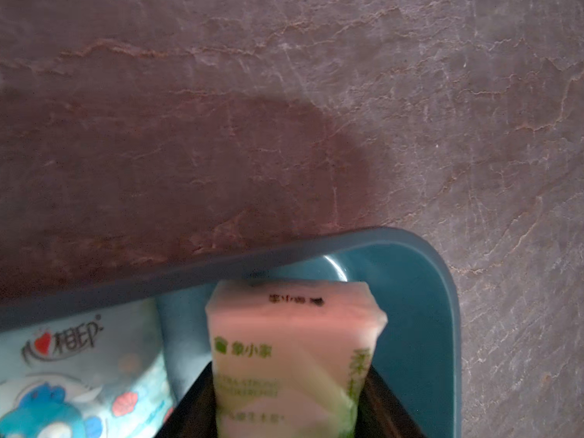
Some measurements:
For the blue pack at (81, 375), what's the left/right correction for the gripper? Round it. My estimate is 7cm to the left.
